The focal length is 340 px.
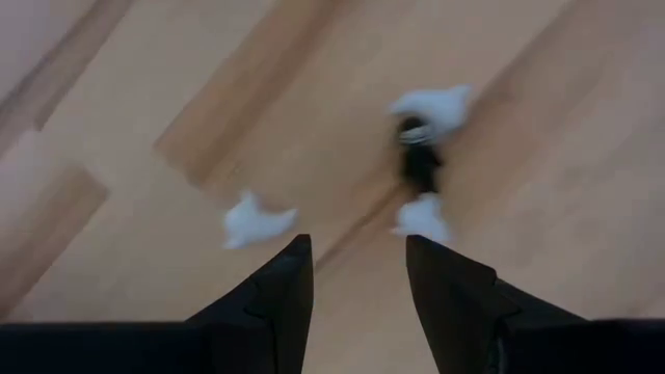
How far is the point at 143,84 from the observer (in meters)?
0.148

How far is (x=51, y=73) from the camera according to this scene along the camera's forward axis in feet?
0.482

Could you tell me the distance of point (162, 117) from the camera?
0.494 feet

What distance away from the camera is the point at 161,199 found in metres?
0.157

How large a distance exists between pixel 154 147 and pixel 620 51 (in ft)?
0.699

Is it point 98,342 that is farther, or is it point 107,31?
point 107,31

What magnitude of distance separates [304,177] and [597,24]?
145mm

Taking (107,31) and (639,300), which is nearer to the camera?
(107,31)

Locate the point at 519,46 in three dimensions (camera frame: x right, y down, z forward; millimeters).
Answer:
(81, -63, 147)

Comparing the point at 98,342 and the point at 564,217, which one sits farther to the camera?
the point at 564,217

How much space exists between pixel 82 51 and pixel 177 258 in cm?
10.1

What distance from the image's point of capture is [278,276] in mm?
72

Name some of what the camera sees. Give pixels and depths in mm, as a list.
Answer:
- white trinket (255, 220): 152 mm
- black trinket (418, 165): 147 mm

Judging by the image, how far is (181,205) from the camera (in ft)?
0.515

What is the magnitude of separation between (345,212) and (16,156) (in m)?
0.153

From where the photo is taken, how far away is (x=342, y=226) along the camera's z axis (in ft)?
0.522

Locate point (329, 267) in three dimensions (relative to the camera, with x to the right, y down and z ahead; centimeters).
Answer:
(-0.3, 3.8, 16.3)

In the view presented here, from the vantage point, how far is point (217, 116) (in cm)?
15.1
